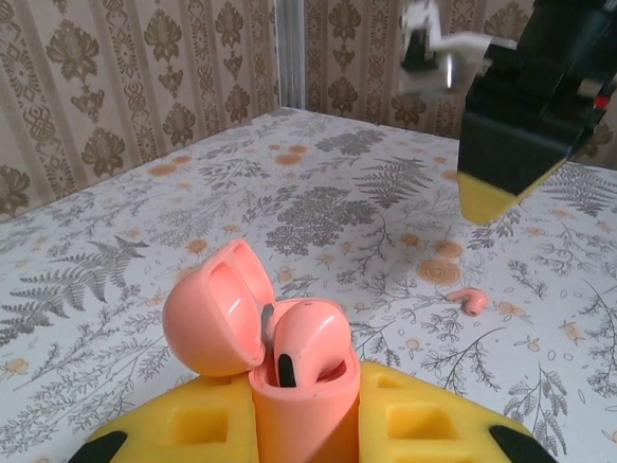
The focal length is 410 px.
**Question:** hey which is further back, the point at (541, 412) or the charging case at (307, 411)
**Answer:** The point at (541, 412)

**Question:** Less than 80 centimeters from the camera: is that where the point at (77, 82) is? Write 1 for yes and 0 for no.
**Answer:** 1

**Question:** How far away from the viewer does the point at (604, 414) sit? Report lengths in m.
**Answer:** 0.263 meters

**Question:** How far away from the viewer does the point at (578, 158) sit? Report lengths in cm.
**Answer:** 63.6 centimeters

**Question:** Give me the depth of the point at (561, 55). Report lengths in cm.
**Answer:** 22.8 centimeters

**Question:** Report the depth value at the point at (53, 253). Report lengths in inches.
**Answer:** 16.4 inches

